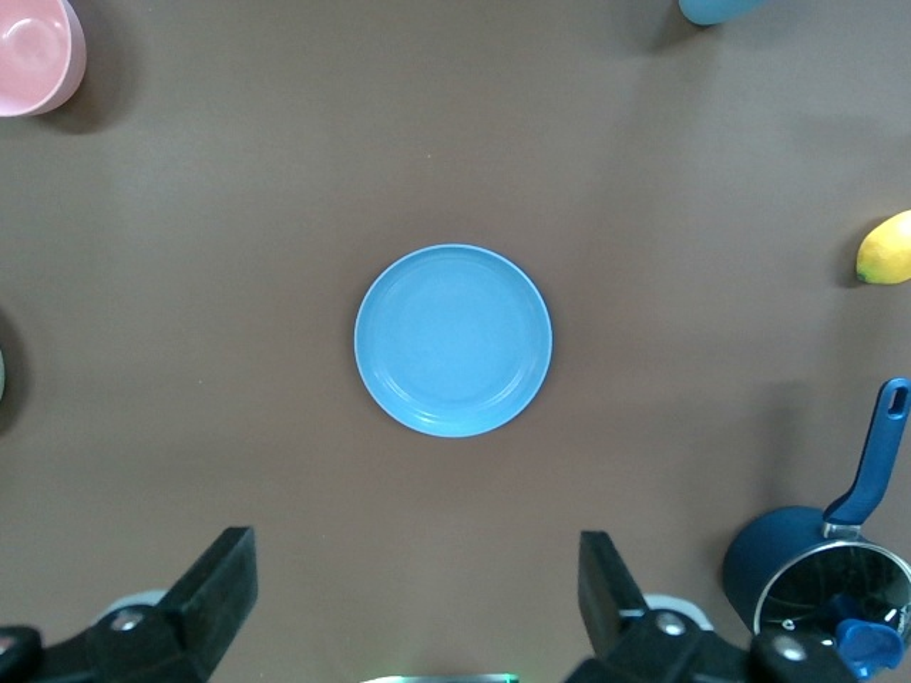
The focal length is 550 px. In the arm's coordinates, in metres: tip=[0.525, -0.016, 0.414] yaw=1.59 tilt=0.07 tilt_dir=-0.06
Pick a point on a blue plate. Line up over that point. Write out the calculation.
Blue plate: at (453, 337)
Where the gripper would land: (446, 326)
Error right in the picture ≈ 0.007 m
Error up in the picture ≈ -0.013 m
Picture right, in the arm's axes = (cos(yaw), sin(yaw)) = (cos(1.59), sin(1.59)) = (-0.019, 1.000)
Picture up, in the arm's axes = (-sin(yaw), cos(yaw)) = (-1.000, -0.019)
Move = error right * picture right + error up * picture up = 0.007 * (-0.019, 1.000) + (-0.013) * (-1.000, -0.019) = (0.013, 0.007) m
Target = tip + move = (0.525, -0.016) + (0.013, 0.007) = (0.538, -0.009) m
Distance to move = sqrt(0.013^2 + 0.007^2) = 0.015 m
Lined up to begin with (within 0.02 m)? 0.015 < 0.02, so yes
